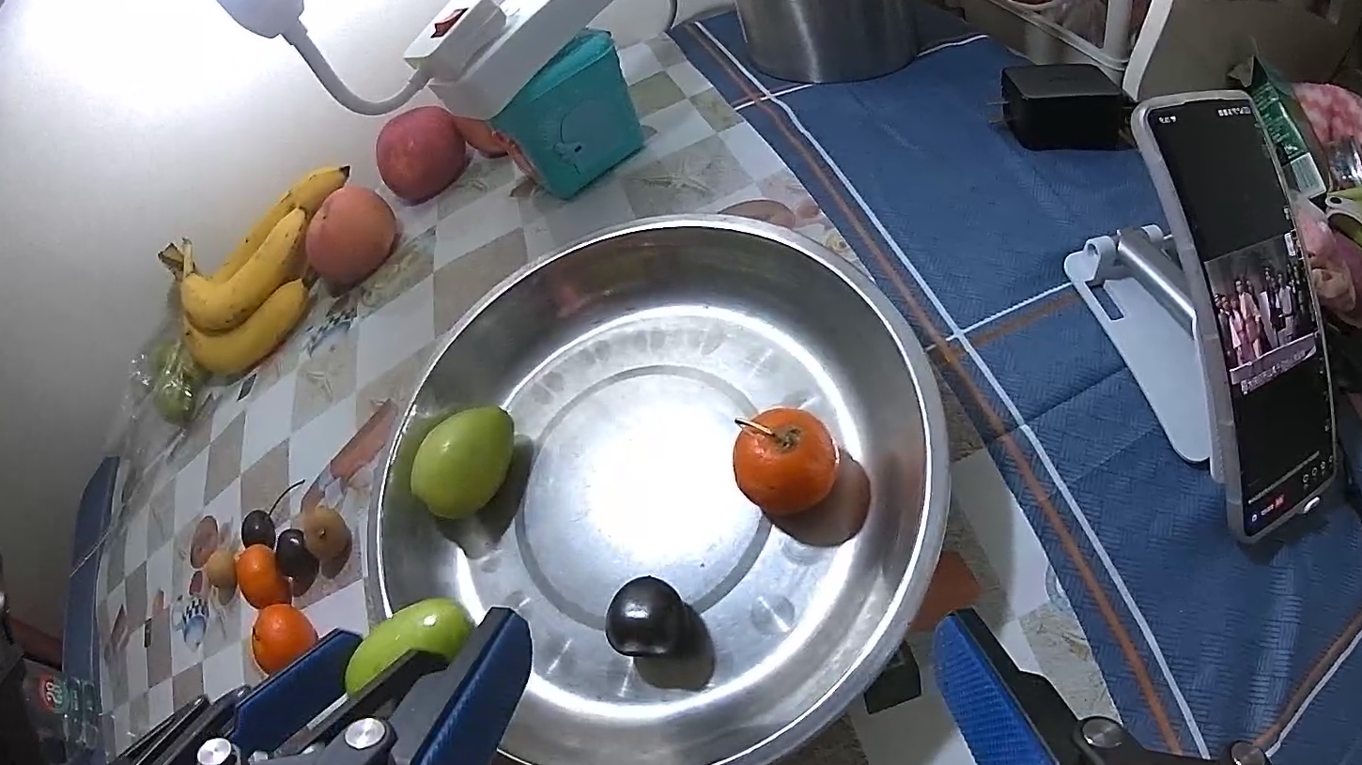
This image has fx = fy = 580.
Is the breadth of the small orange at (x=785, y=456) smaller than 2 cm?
No.

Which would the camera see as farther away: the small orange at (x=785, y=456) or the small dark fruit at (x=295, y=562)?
The small dark fruit.

